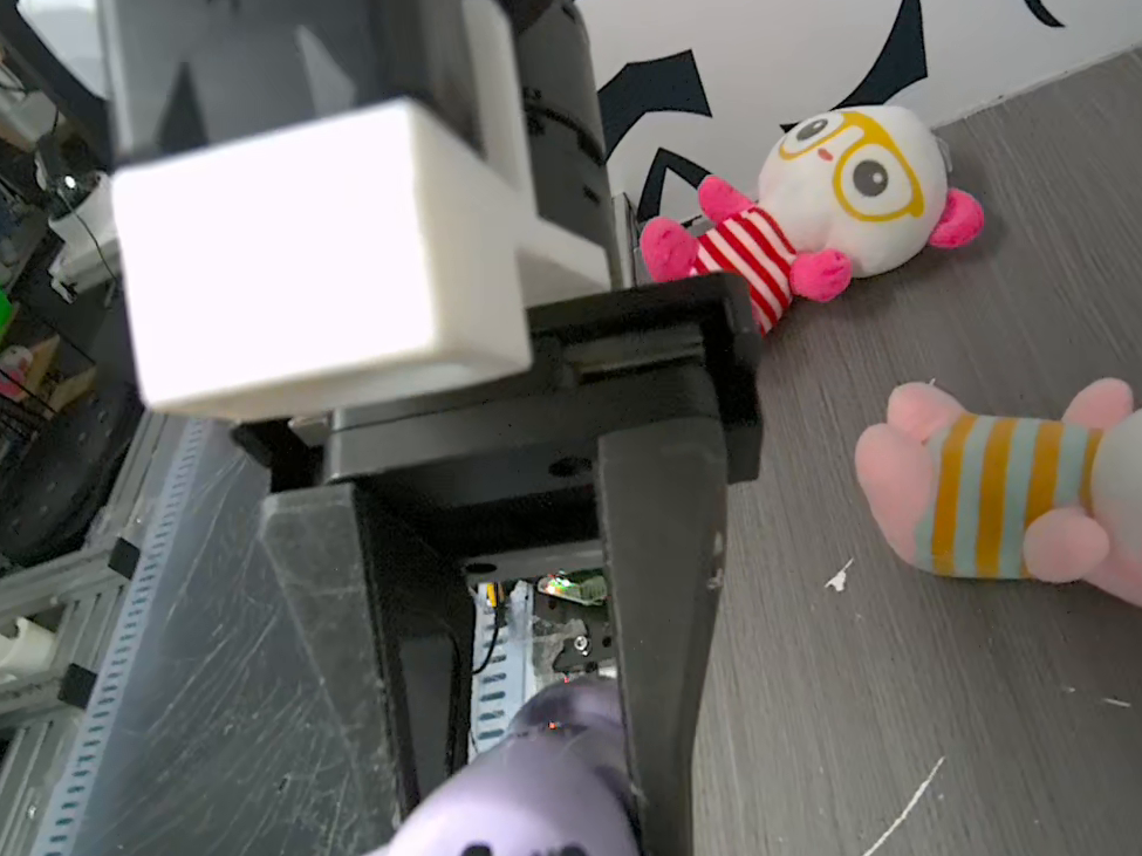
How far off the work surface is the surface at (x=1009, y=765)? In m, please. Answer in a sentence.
It's 0.000 m up.
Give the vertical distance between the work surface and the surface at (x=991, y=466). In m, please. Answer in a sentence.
Its height is 0.070 m.
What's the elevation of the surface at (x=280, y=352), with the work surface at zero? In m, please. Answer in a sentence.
It's 0.382 m up.
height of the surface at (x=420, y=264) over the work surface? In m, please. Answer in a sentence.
Its height is 0.382 m.
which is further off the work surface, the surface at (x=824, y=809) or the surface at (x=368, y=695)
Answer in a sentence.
The surface at (x=368, y=695) is higher.
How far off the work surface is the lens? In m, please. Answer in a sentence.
It's 0.414 m up.
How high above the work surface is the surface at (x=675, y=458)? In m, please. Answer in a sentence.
Its height is 0.311 m.
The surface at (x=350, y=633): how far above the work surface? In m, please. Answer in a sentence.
Its height is 0.314 m.
